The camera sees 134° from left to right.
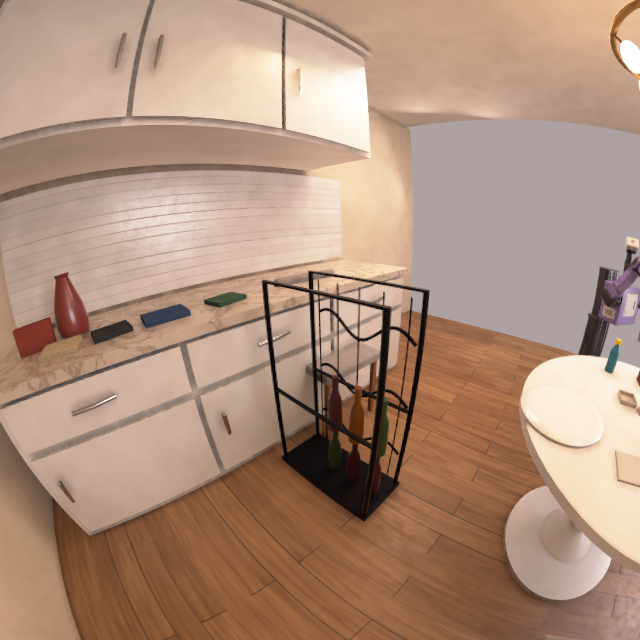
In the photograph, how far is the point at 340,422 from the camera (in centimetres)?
123.3

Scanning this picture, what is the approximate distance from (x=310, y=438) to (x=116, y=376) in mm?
1174

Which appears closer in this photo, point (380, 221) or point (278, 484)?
point (278, 484)

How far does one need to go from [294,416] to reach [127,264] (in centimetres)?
137.1

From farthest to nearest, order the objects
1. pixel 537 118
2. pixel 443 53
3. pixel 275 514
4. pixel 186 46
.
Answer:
pixel 537 118 → pixel 443 53 → pixel 275 514 → pixel 186 46

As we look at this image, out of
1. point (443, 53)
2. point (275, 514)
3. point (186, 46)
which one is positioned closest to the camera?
point (186, 46)

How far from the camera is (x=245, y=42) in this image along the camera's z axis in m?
0.798

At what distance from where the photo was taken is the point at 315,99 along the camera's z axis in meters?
1.185

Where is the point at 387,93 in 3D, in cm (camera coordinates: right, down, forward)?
(68.2, -228.7, 203.3)

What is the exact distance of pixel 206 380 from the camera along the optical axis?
3.678ft

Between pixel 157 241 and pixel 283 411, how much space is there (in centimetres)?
127.9

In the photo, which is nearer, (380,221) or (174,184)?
(174,184)

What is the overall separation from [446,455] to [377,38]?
280.7 cm

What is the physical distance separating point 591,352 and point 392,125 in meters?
3.271

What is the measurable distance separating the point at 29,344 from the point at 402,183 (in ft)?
12.856

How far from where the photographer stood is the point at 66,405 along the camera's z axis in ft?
2.209

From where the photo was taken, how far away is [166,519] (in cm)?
97.5

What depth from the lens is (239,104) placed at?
36.35 inches

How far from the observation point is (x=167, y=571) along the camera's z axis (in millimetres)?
702

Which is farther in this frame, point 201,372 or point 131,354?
point 201,372

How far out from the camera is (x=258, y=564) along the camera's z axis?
82.4cm

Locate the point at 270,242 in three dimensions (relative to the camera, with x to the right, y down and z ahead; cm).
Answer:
(-38.0, -59.5, 201.7)

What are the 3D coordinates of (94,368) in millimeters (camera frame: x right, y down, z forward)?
(-820, 176, 746)
